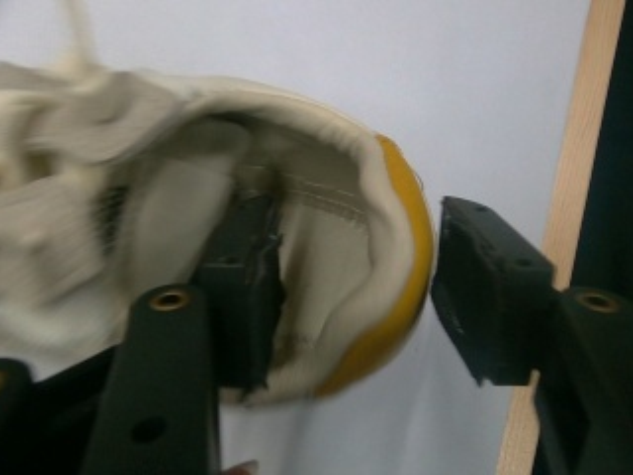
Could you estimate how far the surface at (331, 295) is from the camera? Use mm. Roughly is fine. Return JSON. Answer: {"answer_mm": 137}
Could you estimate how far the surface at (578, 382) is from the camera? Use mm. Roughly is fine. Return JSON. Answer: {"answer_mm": 60}
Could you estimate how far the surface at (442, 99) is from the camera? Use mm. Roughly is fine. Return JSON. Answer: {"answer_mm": 159}
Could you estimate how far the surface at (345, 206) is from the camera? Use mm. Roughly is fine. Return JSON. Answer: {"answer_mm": 133}
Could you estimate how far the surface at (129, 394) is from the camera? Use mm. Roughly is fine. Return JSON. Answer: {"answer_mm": 54}
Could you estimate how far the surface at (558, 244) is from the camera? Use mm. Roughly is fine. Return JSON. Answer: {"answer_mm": 152}
